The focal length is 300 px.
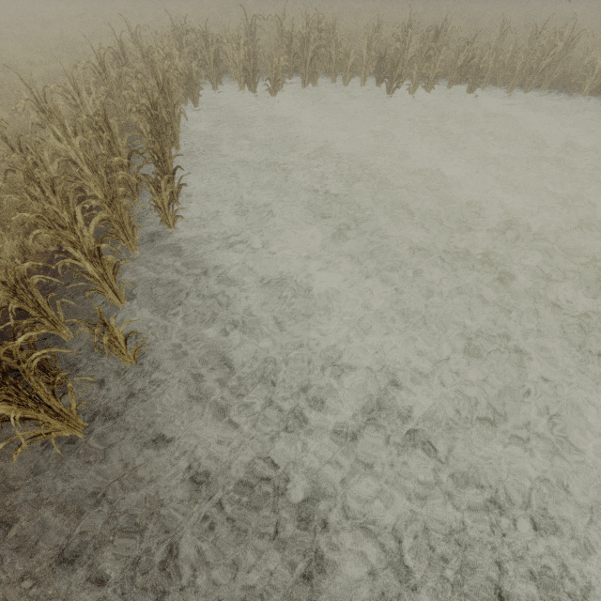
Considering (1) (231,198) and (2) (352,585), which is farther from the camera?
(1) (231,198)

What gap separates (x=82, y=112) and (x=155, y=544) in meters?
8.53

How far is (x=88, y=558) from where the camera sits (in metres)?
2.92

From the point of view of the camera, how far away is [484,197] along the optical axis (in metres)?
7.47

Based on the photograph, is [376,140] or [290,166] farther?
[376,140]

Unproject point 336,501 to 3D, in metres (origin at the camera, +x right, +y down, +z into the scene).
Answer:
(0.40, 2.22, 3.30)

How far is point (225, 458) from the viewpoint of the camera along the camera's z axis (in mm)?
3518

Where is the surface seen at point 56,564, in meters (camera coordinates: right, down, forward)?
(-2.33, 2.53, 2.87)

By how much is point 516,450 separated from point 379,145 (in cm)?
846

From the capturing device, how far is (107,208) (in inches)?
191

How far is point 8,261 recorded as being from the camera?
492cm

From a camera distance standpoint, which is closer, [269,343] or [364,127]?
[269,343]

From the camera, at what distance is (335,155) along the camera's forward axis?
8562mm

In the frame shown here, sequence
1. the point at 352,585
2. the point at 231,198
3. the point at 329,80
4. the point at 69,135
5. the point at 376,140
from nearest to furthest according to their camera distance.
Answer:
1. the point at 352,585
2. the point at 69,135
3. the point at 231,198
4. the point at 376,140
5. the point at 329,80

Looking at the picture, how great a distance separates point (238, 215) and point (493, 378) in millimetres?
5539

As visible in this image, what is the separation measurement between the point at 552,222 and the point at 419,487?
272 inches

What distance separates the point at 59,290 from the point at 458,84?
1480cm

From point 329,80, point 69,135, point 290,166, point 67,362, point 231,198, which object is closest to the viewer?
point 67,362

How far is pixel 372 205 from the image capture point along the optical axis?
7.04m

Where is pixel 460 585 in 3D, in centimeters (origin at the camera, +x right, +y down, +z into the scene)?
(155, 276, 291)

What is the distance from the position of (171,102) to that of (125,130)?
192 cm

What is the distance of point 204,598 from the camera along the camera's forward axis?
2.78 metres

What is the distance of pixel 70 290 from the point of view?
16.3ft
